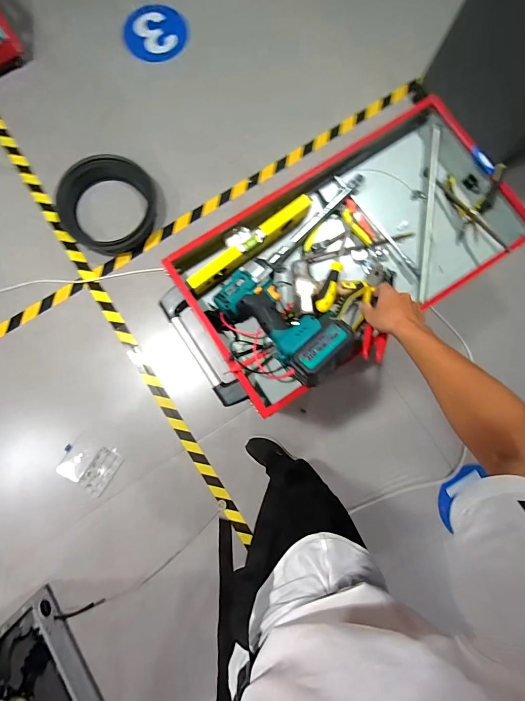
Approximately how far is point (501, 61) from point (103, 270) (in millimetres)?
1623

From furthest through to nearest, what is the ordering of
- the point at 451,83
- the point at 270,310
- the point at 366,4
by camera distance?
1. the point at 366,4
2. the point at 451,83
3. the point at 270,310

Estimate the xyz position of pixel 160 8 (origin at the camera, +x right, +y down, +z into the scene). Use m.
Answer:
(-0.436, -1.450, 1.403)

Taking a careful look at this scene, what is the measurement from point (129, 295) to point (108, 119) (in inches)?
33.35

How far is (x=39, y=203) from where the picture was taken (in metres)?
1.326

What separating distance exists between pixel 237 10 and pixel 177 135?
542 mm

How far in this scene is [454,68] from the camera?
1.280m

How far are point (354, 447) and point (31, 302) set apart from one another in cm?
138.4

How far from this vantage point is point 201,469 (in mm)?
1258

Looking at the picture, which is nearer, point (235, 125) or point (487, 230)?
point (487, 230)

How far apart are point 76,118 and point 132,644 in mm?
2067

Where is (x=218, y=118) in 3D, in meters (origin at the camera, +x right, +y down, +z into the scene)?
(-0.211, -1.099, 1.571)

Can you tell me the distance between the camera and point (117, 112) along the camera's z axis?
4.829 ft

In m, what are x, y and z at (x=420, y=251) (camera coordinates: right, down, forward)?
(0.326, -0.205, 0.693)

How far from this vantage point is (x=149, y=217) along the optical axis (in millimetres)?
1332

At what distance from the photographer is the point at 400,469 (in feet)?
3.967

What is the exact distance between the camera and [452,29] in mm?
1213

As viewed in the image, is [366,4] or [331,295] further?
[366,4]

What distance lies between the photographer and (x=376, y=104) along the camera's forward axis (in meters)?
1.458

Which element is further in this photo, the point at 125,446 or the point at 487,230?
the point at 125,446

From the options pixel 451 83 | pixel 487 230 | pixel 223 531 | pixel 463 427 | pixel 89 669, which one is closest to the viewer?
pixel 463 427

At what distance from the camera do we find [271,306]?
607 millimetres

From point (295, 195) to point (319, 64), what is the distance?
1.323 meters
